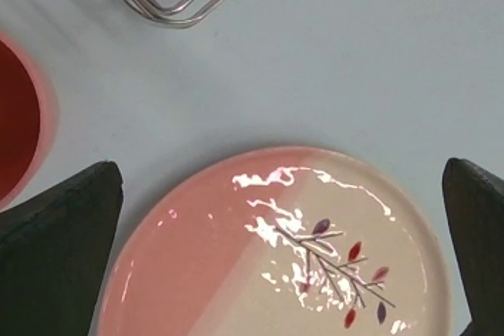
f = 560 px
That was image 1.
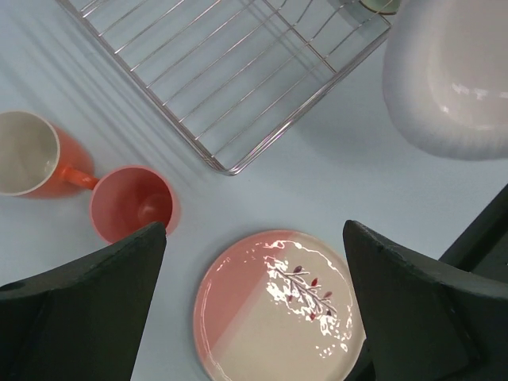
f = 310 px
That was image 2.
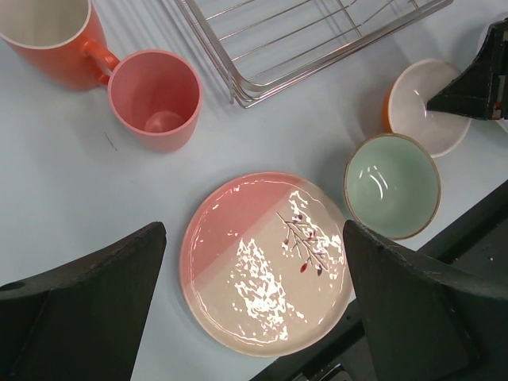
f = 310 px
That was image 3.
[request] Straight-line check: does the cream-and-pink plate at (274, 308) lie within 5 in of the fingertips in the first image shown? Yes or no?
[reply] no
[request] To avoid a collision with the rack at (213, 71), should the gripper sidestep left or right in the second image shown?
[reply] right
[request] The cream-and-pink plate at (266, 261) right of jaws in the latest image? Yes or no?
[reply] yes
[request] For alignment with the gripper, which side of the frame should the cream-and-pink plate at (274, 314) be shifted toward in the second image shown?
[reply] left
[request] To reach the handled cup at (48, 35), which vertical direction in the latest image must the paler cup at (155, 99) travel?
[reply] up
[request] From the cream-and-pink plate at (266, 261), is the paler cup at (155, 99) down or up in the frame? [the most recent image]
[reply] up
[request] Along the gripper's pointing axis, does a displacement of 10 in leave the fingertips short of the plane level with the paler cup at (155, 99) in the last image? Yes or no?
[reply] no
